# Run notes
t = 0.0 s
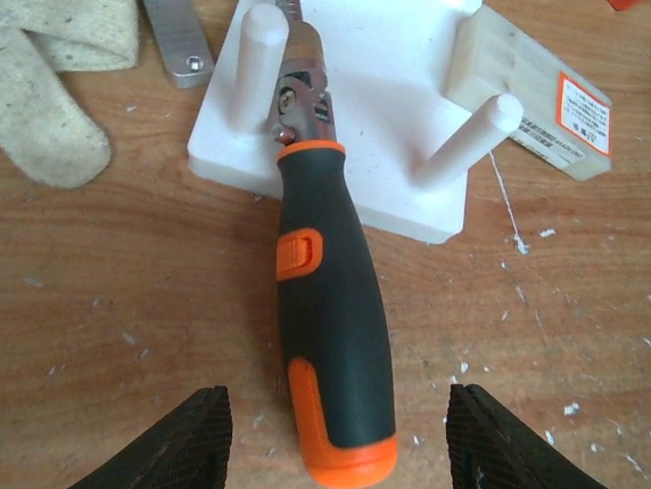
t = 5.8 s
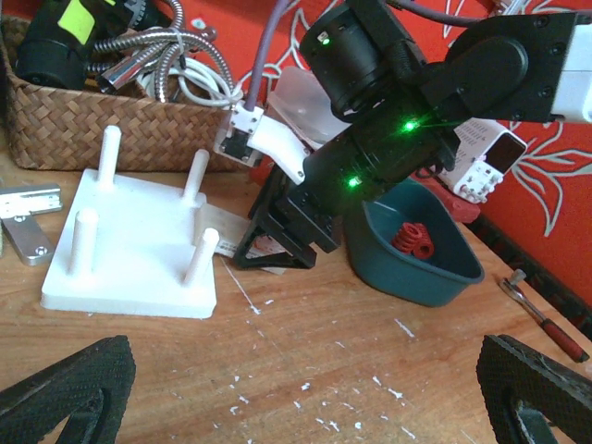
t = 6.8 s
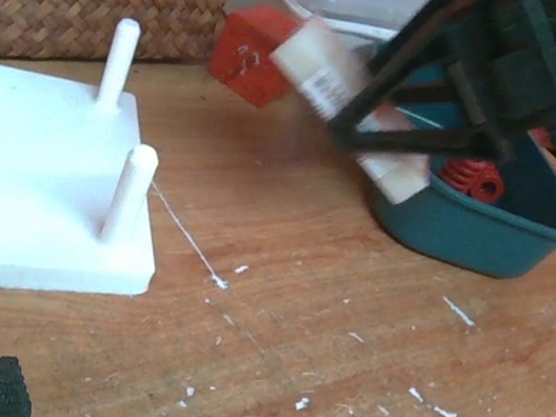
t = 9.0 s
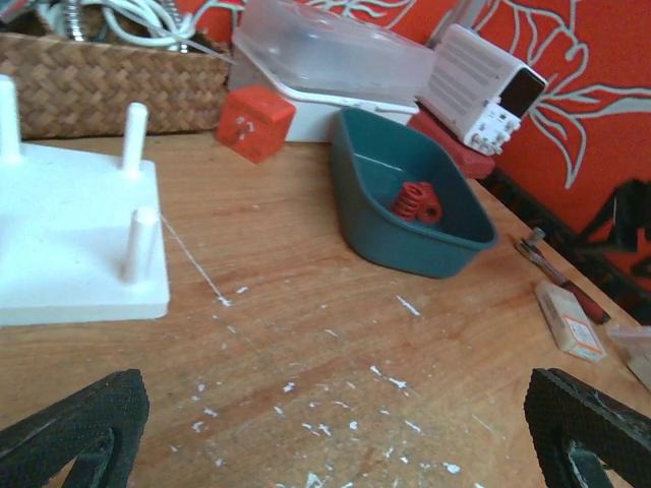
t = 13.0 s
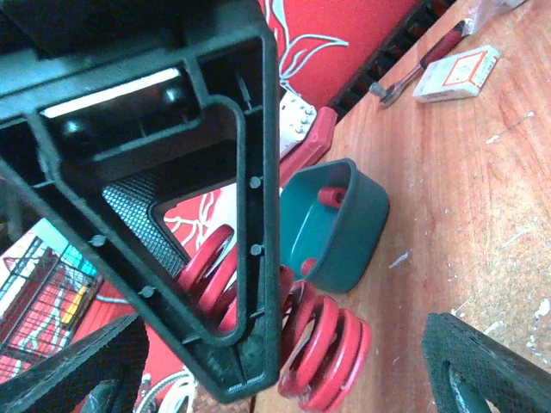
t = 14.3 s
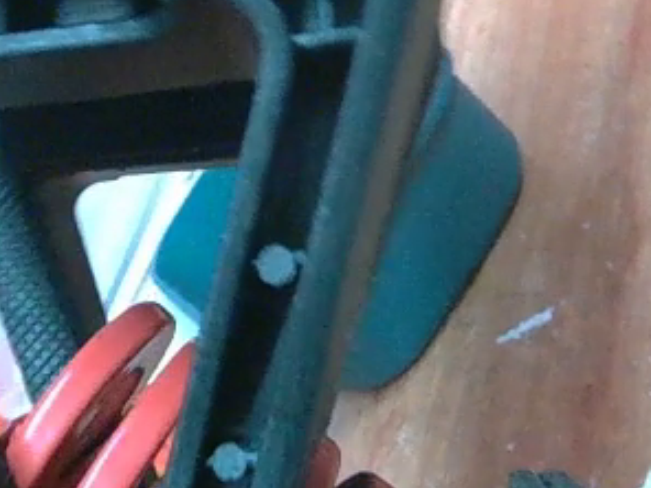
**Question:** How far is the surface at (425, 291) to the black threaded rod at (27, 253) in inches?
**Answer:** 11 inches

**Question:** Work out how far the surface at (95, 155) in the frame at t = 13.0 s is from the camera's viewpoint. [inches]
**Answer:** 3 inches

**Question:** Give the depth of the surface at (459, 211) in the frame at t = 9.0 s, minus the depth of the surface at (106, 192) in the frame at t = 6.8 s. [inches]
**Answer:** 7 inches

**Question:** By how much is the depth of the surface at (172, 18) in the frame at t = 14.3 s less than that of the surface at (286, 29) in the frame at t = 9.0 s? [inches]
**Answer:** 15 inches

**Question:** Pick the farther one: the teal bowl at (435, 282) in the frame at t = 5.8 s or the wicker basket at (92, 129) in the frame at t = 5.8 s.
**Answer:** the teal bowl

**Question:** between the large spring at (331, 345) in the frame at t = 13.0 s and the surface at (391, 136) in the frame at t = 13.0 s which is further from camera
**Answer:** the surface at (391, 136) in the frame at t = 13.0 s

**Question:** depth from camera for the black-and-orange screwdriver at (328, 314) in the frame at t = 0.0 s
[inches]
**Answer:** 6 inches

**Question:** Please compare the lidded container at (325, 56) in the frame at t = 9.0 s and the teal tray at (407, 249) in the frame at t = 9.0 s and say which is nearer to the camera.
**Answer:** the teal tray

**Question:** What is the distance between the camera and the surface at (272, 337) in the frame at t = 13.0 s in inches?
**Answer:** 3 inches

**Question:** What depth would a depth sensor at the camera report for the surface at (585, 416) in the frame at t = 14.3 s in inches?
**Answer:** 11 inches

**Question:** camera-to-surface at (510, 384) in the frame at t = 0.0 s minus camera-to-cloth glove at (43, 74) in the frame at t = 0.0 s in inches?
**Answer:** 1 inch

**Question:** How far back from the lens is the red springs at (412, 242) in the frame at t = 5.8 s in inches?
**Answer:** 18 inches

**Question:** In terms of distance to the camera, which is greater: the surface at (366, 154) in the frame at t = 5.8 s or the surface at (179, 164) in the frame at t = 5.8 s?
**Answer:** the surface at (179, 164) in the frame at t = 5.8 s

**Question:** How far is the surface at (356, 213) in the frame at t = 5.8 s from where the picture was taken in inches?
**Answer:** 18 inches

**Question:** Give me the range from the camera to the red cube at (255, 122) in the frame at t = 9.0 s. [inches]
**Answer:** 17 inches

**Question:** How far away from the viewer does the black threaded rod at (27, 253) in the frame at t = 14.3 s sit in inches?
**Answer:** 4 inches

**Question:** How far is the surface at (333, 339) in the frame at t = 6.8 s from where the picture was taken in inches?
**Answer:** 12 inches

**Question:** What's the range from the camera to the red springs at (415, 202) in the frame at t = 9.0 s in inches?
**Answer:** 17 inches

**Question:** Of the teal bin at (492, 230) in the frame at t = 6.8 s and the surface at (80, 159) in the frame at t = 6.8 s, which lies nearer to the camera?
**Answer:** the surface at (80, 159) in the frame at t = 6.8 s

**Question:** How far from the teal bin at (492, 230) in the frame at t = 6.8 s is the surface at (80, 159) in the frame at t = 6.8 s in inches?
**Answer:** 11 inches

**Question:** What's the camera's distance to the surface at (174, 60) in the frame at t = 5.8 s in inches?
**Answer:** 16 inches

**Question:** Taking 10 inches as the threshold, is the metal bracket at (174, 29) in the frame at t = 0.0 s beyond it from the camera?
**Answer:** no

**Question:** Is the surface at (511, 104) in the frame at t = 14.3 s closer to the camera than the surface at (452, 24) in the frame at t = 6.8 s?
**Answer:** no

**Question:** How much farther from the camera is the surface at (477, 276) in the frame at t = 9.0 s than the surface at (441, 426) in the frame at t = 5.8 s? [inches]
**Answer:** 6 inches

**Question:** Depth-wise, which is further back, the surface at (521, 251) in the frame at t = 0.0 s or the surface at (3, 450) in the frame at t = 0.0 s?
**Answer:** the surface at (521, 251) in the frame at t = 0.0 s

